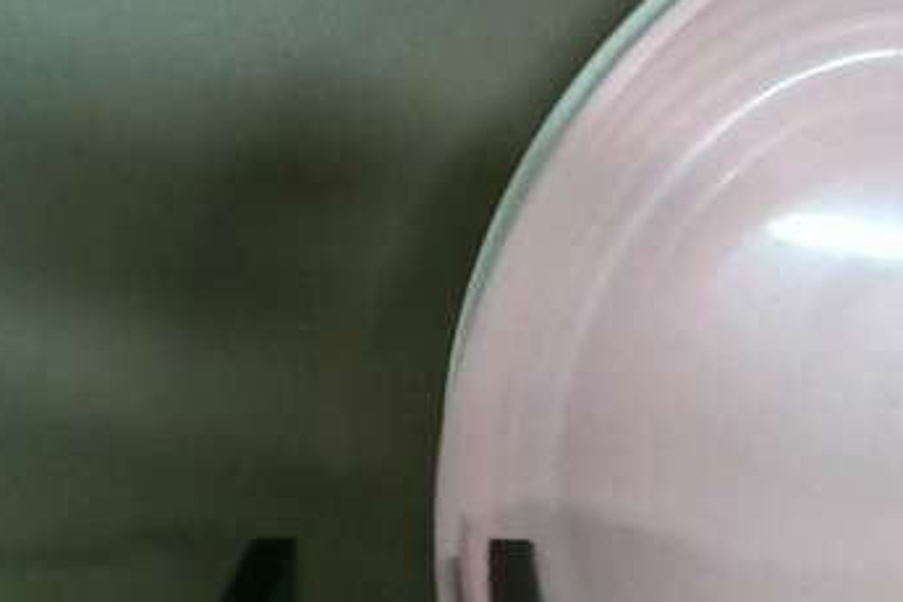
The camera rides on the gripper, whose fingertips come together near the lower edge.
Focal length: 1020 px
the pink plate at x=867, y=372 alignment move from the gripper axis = 0.088 metres to the right, 0.031 metres up.
